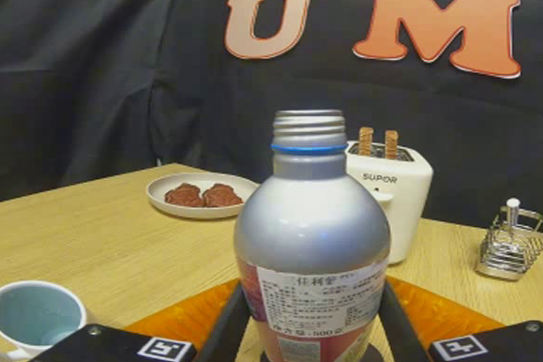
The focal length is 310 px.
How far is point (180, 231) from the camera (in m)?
0.426
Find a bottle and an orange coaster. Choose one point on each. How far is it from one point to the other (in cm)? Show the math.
Bottle: at (311, 250), depth: about 10.3 cm
Orange coaster: at (447, 316), depth: about 10.2 cm
Offset in the image plane: about 6.4 cm
Depth offset = 10.3 - 10.2 = 0.1 cm
Straight-line distance = sqrt(offset in the image plane^2 + depth offset^2) = sqrt(6.4^2 + 0.1^2) = 6.4 cm
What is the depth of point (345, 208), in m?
0.110
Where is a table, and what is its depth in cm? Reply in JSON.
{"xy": [91, 241], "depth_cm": 33.3}
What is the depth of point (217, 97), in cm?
91.8
